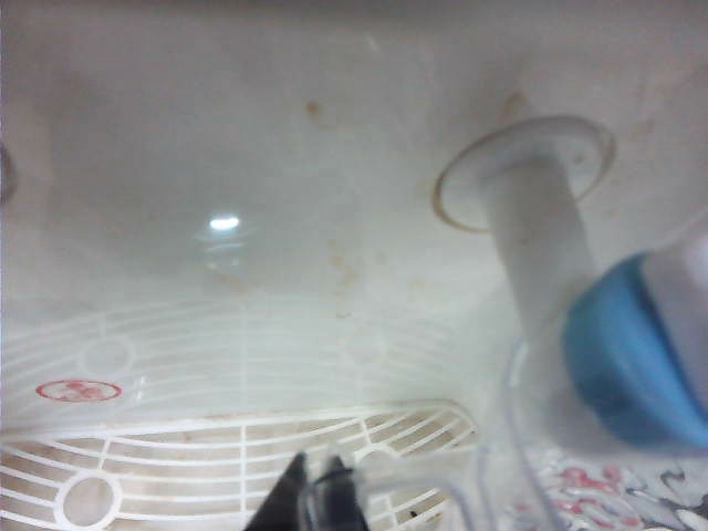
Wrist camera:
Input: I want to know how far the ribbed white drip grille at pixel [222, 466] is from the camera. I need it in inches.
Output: Maybe 8.7 in.
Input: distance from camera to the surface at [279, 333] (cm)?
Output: It's about 15.5 cm away.
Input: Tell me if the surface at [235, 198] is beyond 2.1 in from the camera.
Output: Yes.
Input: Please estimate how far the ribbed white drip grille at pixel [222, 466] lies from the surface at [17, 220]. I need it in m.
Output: roughly 0.162 m
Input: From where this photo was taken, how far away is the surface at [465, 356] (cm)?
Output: It's about 19.7 cm away.
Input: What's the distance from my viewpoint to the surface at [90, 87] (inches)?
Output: It's roughly 2.8 in from the lens.
